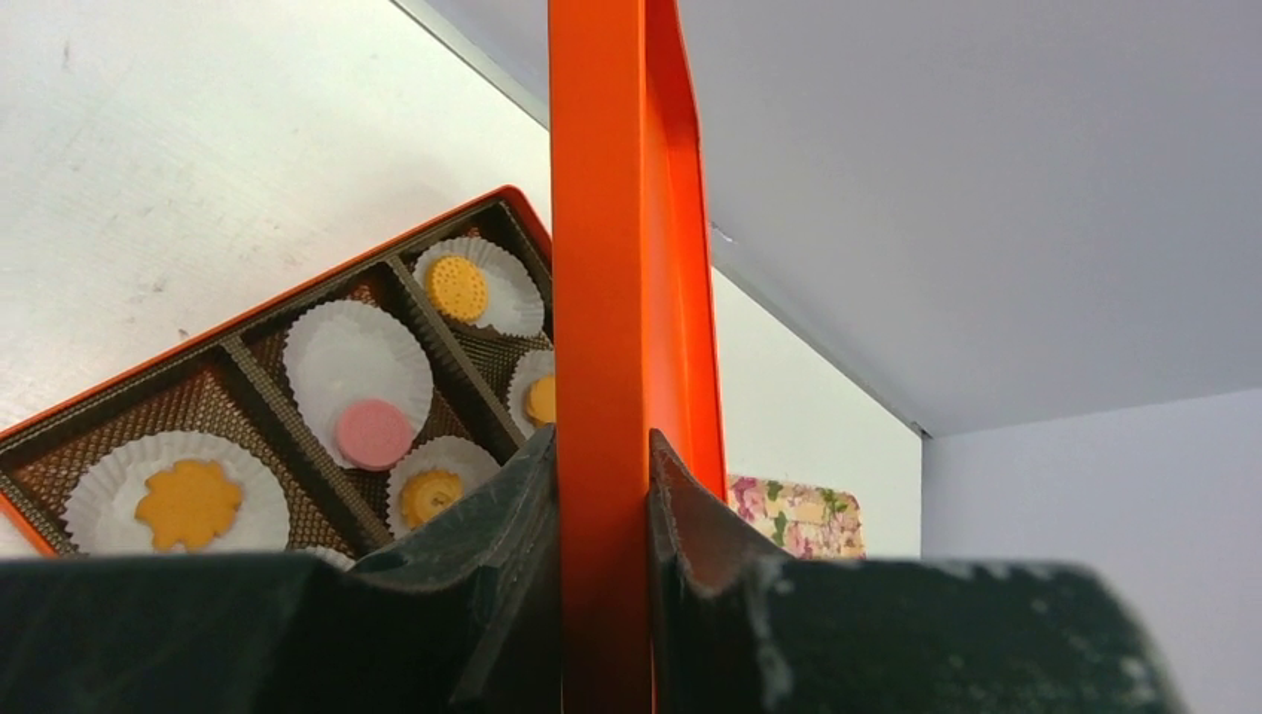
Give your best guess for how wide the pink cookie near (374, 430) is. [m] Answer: 0.04
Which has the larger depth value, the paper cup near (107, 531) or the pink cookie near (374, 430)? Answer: pink cookie
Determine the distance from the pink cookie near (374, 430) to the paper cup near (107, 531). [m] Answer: 0.13
